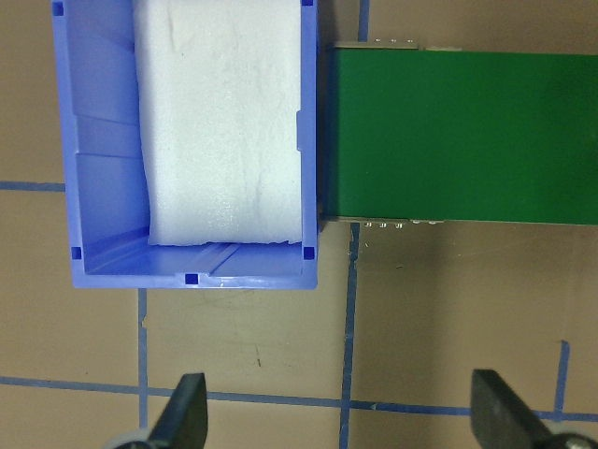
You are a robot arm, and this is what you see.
the spot at pixel (542, 418) distance from lens	492mm
camera-to-spot at pixel (445, 26) distance	441mm
camera range to the spot at pixel (190, 49)	431mm
the spot at pixel (475, 117) observed depth	385mm
depth of the spot at pixel (274, 357)	500mm
